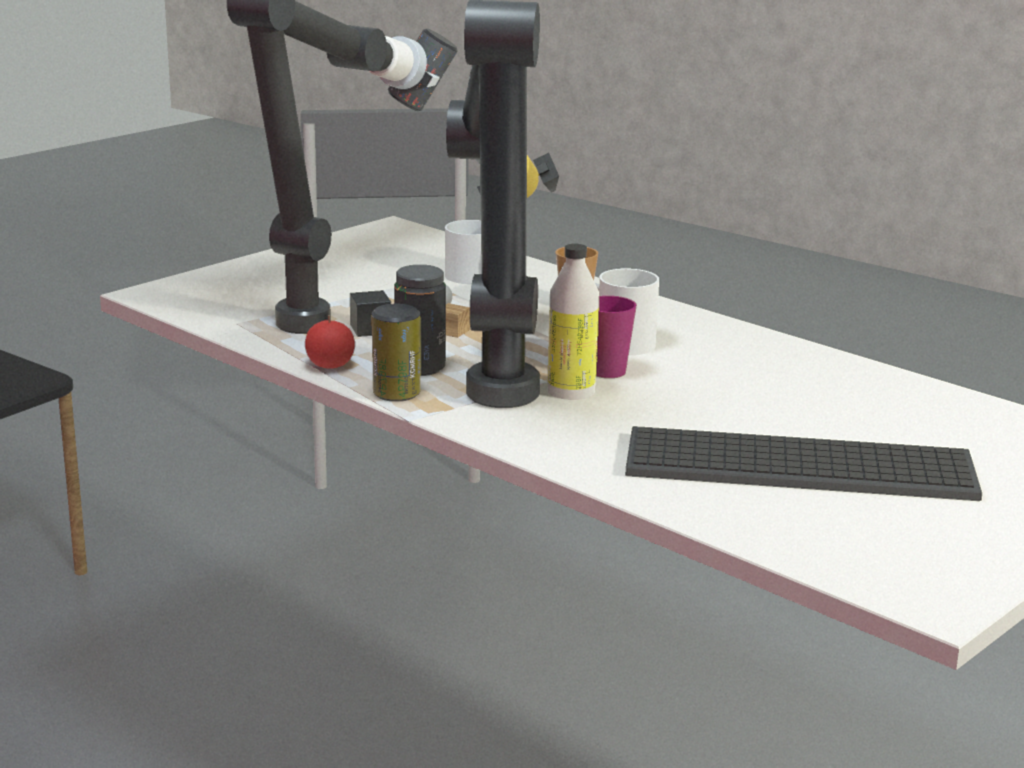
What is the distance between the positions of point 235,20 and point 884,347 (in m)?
3.179

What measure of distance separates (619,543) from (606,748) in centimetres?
82.1

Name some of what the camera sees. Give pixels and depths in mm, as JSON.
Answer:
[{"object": "mug", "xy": [462, 250], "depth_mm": 2723}, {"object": "can", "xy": [396, 352], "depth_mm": 2243}]

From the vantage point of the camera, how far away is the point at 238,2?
2.273m

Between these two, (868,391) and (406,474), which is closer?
(868,391)

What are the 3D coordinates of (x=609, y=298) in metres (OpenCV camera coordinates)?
(0.140, -0.123, 2.383)

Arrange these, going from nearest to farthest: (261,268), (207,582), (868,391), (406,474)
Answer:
(868,391)
(261,268)
(207,582)
(406,474)

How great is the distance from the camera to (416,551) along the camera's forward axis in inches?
149.29

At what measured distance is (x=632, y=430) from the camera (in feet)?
7.110

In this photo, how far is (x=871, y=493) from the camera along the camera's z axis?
6.677 feet

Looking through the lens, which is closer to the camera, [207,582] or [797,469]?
[797,469]

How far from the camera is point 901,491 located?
2027 millimetres

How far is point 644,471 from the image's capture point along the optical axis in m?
2.062

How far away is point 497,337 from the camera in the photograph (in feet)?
7.354

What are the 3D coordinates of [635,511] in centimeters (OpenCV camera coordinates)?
(14.7, 15.2, 198.0)

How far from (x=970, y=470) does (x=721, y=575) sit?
1676mm

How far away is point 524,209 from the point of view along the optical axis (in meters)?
2.163

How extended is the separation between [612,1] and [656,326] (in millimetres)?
3923
